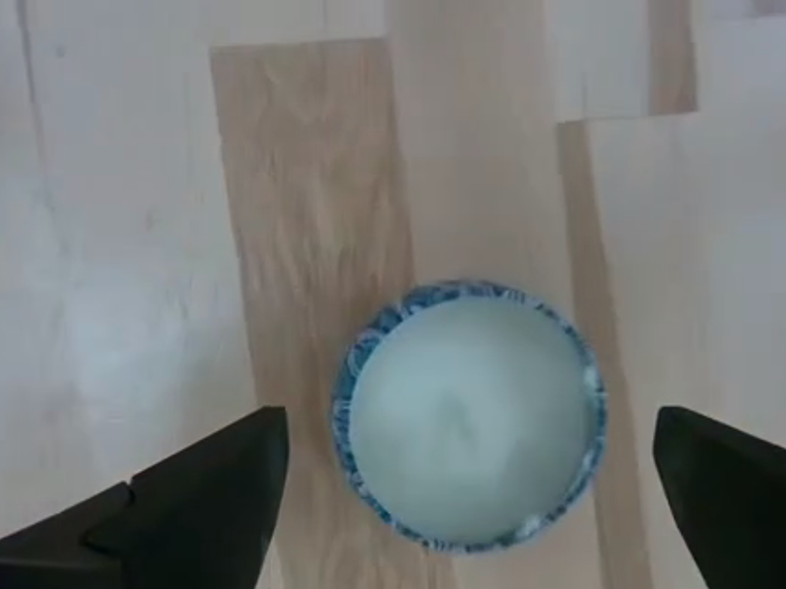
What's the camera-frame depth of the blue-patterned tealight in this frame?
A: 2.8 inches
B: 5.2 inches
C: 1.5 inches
B
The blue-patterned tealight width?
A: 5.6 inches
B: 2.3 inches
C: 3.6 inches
B
